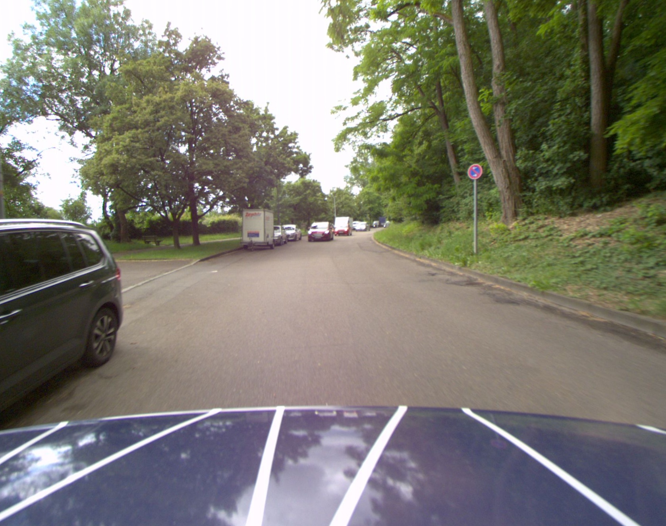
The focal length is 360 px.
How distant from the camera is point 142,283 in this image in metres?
9.54

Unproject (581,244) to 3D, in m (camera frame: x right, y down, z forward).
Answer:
(5.45, -0.47, 9.05)

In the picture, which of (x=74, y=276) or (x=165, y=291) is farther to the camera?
(x=165, y=291)

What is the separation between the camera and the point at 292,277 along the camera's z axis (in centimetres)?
1029

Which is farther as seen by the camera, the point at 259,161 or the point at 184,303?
the point at 259,161

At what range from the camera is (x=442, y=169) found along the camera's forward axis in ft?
67.3

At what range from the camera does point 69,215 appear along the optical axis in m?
31.5

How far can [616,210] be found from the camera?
33.6ft

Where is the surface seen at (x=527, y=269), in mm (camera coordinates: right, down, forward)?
(4248, 94, 8917)

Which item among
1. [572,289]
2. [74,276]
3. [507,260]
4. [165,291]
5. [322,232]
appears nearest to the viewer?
[74,276]

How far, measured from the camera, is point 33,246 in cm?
296

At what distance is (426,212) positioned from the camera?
21.8 meters

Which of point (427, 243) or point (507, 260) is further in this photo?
point (427, 243)

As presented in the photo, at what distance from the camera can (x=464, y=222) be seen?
1734cm

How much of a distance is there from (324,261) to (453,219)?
826 centimetres

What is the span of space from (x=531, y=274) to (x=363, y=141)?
12.7m

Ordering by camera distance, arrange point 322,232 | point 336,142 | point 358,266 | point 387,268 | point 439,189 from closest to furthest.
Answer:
point 387,268 → point 358,266 → point 336,142 → point 439,189 → point 322,232

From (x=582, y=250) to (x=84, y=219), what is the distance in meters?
38.0

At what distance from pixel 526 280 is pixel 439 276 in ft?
8.87

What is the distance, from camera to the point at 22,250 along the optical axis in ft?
9.32

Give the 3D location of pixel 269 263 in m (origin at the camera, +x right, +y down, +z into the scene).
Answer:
(-2.68, 0.01, 14.59)

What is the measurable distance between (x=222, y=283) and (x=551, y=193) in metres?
9.97

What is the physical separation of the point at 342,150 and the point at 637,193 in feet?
41.3
